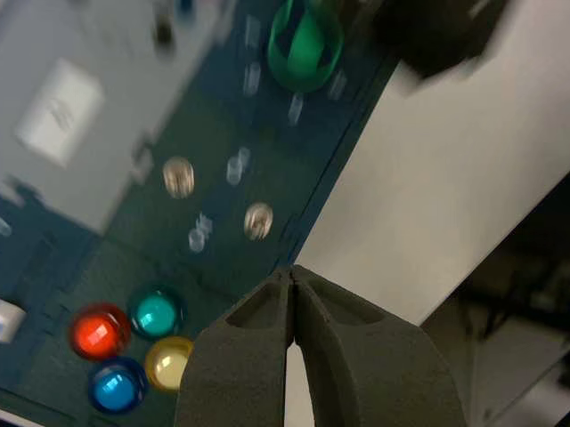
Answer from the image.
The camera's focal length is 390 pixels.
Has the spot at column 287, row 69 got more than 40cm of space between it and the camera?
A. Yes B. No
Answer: B
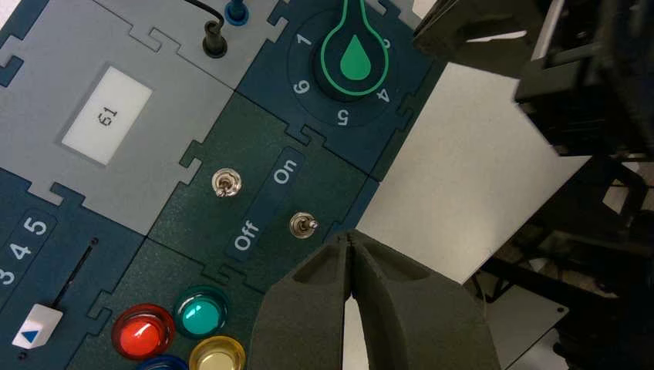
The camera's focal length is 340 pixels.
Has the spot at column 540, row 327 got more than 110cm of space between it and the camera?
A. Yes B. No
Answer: B
